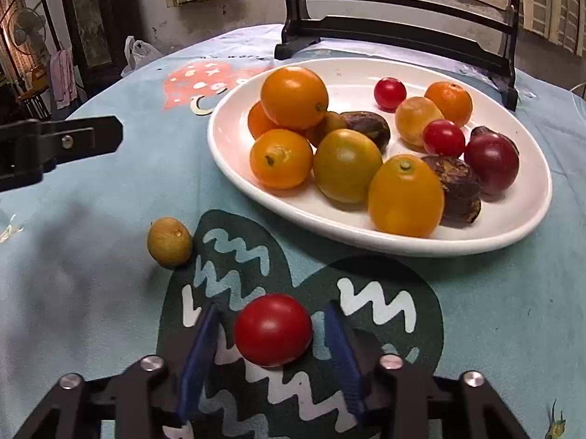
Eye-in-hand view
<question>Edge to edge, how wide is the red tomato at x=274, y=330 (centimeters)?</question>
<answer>Roughly 3.1 cm</answer>
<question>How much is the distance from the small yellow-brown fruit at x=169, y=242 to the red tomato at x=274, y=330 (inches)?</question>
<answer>Roughly 2.9 in</answer>
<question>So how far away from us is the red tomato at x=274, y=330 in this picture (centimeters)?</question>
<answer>Roughly 10.3 cm</answer>
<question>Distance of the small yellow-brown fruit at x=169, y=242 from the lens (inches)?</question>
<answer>Roughly 5.6 in</answer>
